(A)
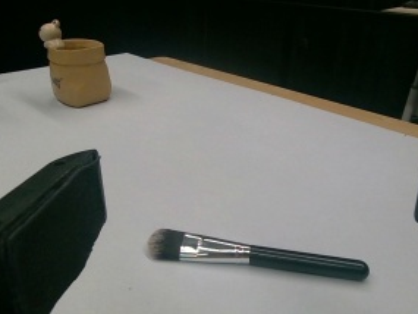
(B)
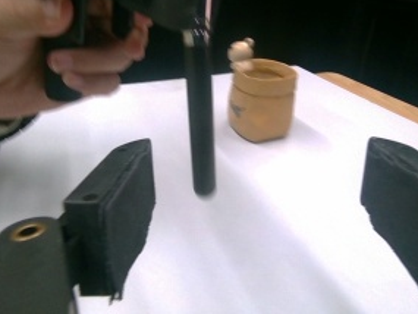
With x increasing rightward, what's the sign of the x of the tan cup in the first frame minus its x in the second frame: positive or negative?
Negative

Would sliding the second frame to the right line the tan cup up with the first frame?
No

